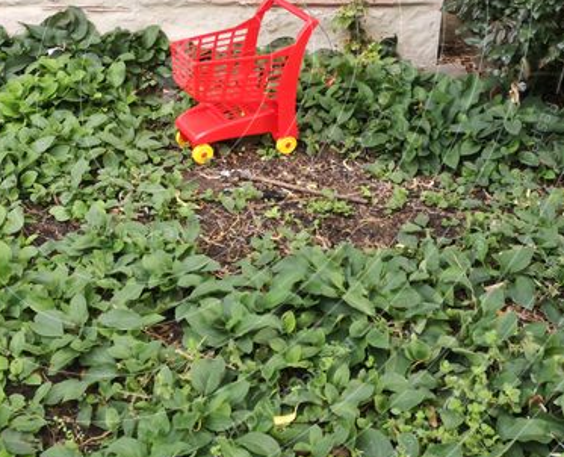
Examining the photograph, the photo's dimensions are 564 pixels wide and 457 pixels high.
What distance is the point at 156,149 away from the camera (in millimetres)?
3631

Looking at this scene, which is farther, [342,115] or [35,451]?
[342,115]

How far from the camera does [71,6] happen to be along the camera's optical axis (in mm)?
4112

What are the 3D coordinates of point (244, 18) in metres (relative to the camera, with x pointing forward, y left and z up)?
(4.24, 0.20, 1.11)

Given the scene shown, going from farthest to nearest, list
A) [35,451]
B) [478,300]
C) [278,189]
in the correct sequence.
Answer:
[278,189] > [478,300] > [35,451]

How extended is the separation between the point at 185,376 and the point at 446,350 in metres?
0.82

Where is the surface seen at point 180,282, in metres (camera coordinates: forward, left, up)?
(2.78, 0.35, -0.18)

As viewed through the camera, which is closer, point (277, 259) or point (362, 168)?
point (277, 259)

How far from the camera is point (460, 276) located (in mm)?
2902

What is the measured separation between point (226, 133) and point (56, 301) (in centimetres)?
120

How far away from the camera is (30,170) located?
3.27m

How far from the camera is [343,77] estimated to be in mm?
3998

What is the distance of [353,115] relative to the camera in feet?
12.7

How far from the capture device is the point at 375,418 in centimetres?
246

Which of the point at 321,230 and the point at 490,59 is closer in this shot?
the point at 321,230

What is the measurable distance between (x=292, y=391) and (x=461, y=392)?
1.59ft

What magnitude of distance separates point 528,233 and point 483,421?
0.95 m

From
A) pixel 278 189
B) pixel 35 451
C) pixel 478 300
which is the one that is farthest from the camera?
pixel 278 189

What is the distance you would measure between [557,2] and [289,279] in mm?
1782

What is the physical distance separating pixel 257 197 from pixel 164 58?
1173mm

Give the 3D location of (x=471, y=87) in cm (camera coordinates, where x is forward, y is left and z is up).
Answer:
(389, -88, 67)

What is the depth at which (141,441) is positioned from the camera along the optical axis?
224 cm

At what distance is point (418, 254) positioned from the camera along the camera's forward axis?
3112 mm
